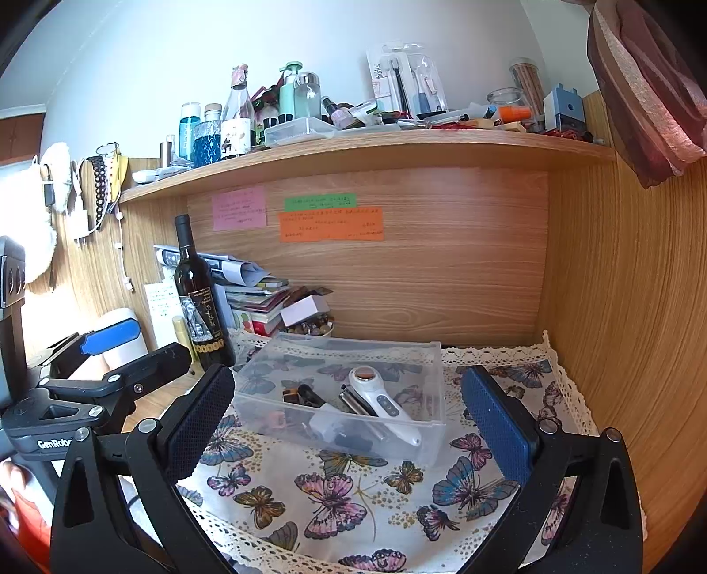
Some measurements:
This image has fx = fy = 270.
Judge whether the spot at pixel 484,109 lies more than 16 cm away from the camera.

yes

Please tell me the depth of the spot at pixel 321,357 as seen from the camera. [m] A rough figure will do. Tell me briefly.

From the viewpoint of this photo, the spot at pixel 321,357 is 0.48 m away.

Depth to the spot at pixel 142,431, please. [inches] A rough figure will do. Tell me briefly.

The depth of the spot at pixel 142,431 is 2 in.

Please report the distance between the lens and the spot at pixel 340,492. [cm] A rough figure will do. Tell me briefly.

The spot at pixel 340,492 is at a depth of 23 cm.

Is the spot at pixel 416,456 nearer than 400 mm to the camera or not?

yes

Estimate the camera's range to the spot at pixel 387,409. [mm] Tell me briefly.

Measured from the camera, the spot at pixel 387,409 is 322 mm away.

